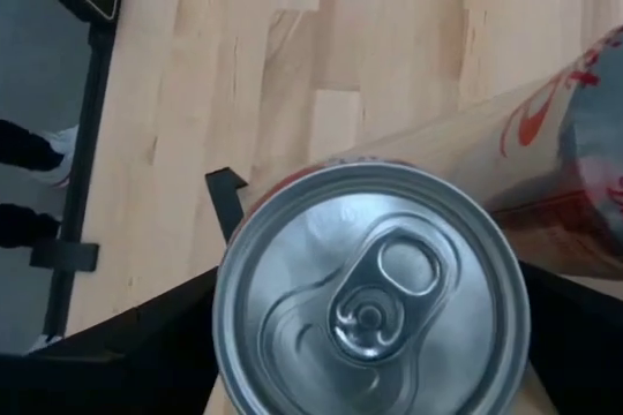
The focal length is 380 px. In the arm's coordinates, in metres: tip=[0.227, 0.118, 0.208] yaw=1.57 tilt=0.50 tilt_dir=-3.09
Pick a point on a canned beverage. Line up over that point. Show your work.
Canned beverage: pixel (372, 307)
Spot straight below the gripper: (375, 273)
Gap right in the image ≈ -0.003 m
Gap up in the image ≈ -0.006 m
Image right, in the arm's axes = (cos(yaw), sin(yaw)) = (cos(1.57), sin(1.57)) = (0.001, 1.000)
Image up, in the arm's axes = (-sin(yaw), cos(yaw)) = (-1.000, 0.001)
Move = gap right × image right + gap up × image up = -0.003 × (0.001, 1.000) + (-0.006) × (-1.000, 0.001) = (0.006, -0.003) m
Target = tip + move = (0.227, 0.118) + (0.006, -0.003) = (0.233, 0.115) m
Length of the move = √(0.006² + (-0.003)²) = 0.007 m
Already lined up (within 0.02 m)? 0.007 < 0.02, so yes
